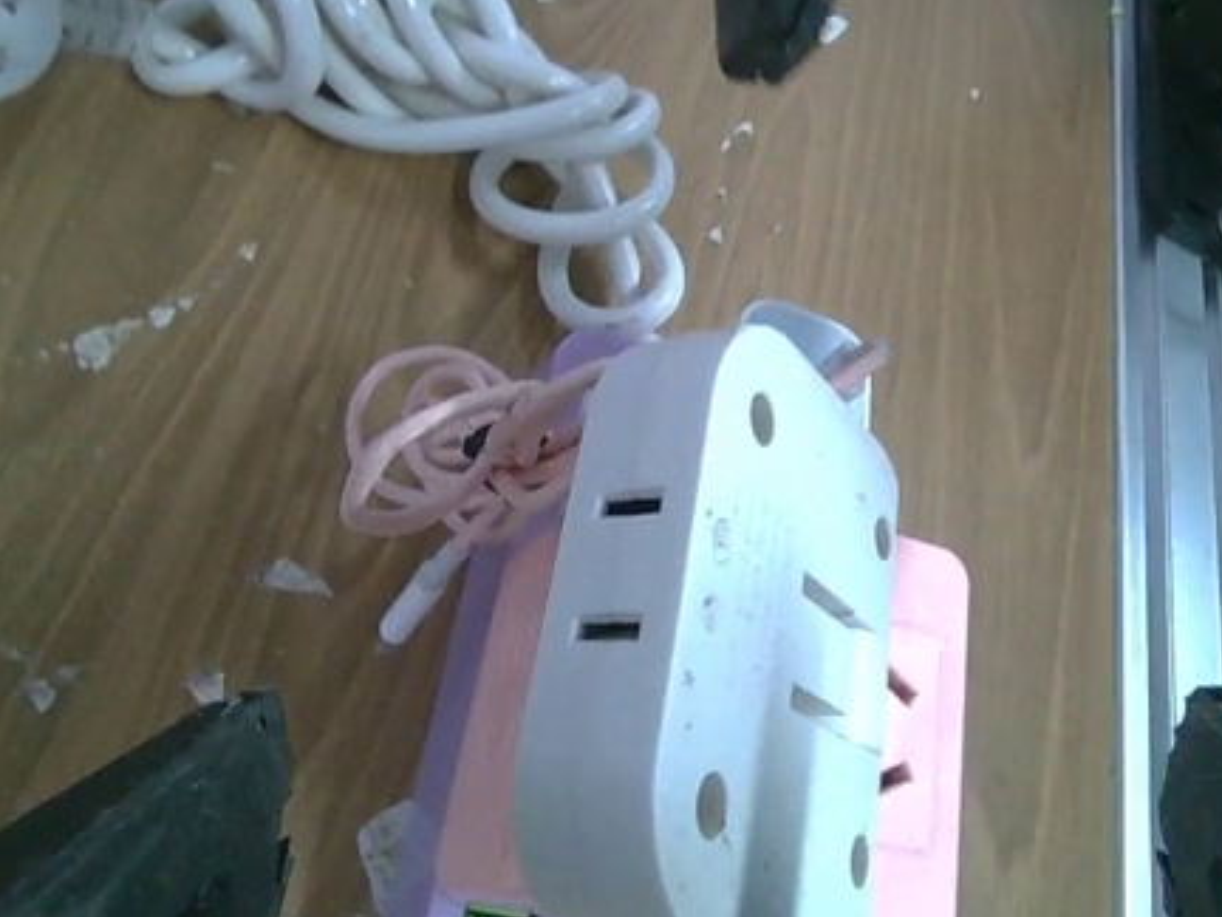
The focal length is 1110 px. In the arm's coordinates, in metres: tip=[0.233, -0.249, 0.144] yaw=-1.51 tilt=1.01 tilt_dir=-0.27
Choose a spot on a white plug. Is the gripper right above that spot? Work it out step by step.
White plug: at (708, 680)
Going straight down, the gripper lands at: (695, 774)
Error right in the image ≈ 0.001 m
Error up in the image ≈ 0.008 m
Image right, in the arm's axes = (cos(yaw), sin(yaw)) = (cos(-1.51), sin(-1.51)) = (0.061, -0.998)
Image up, in the arm's axes = (-sin(yaw), cos(yaw)) = (0.998, 0.061)
Move = error right * image right + error up * image up = 0.001 * (0.061, -0.998) + 0.008 * (0.998, 0.061) = (0.008, -0.001) m
New position = tip + move = (0.233, -0.249) + (0.008, -0.001) = (0.241, -0.250) m
Length of the move = sqrt(0.008^2 + (-0.001)^2) = 0.008 m
Lined up (within 0.02 m)? 0.008 < 0.02, so yes
